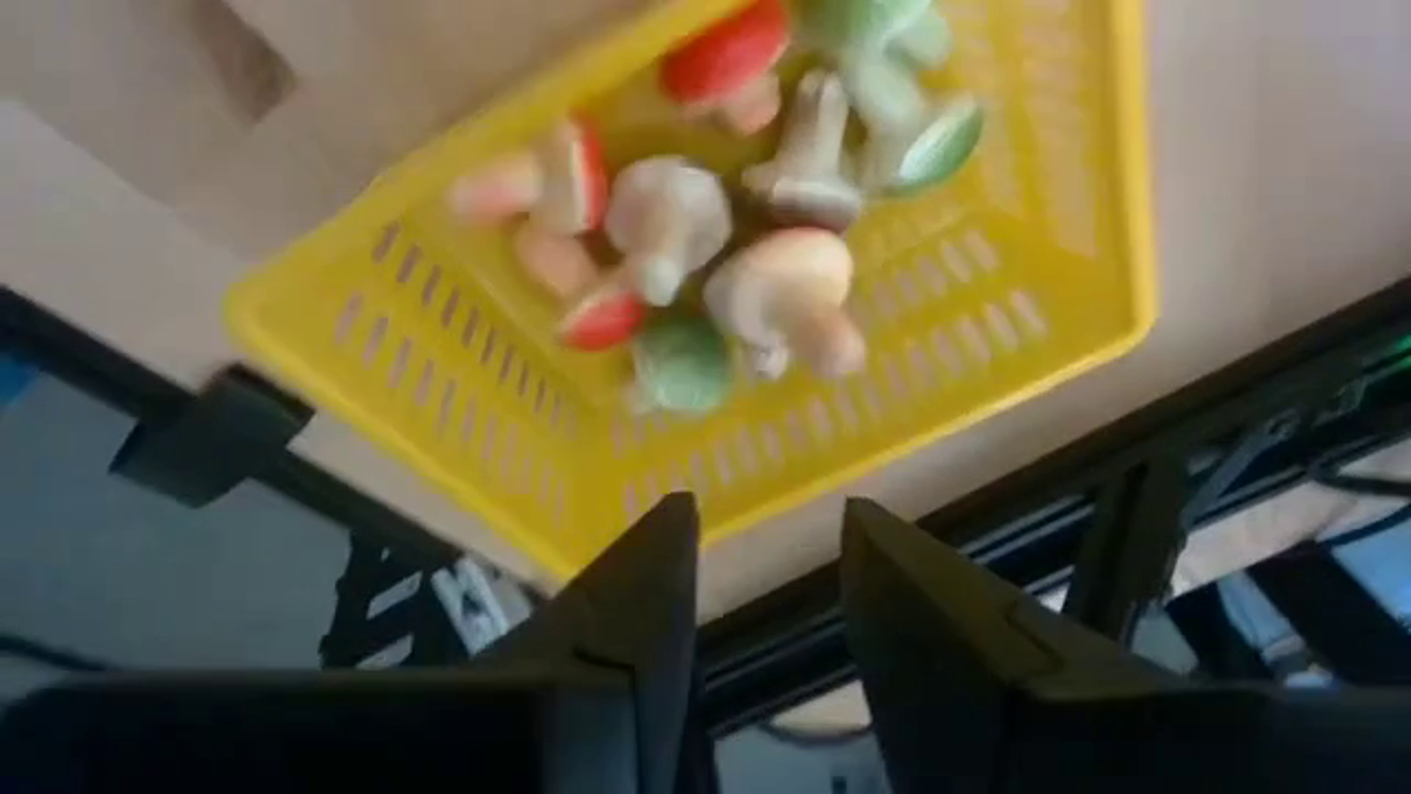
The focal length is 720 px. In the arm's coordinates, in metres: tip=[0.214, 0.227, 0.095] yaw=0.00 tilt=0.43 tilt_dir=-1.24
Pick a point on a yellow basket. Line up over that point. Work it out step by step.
Yellow basket: pixel (397, 331)
Going straight down, the gripper lands at: (708, 253)
Gap right in the image ~ -0.069 m
Gap up in the image ~ -0.005 m
Image right, in the arm's axes = (cos(yaw), sin(yaw)) = (cos(0.00), sin(0.00)) = (1.000, 0.000)
Image up, in the arm's axes = (-sin(yaw), cos(yaw)) = (0.000, 1.000)
Move = gap right * image right + gap up * image up = -0.069 * (1.000, 0.000) + (-0.005) * (0.000, 1.000) = (-0.069, -0.005) m
New position = tip + move = (0.214, 0.227) + (-0.069, -0.005) = (0.145, 0.222) m
Length of the move = sqrt((-0.069)**2 + (-0.005)**2) = 0.069 m
Lined up before moving (within 0.02 m)? 0.069 >= 0.02, so no
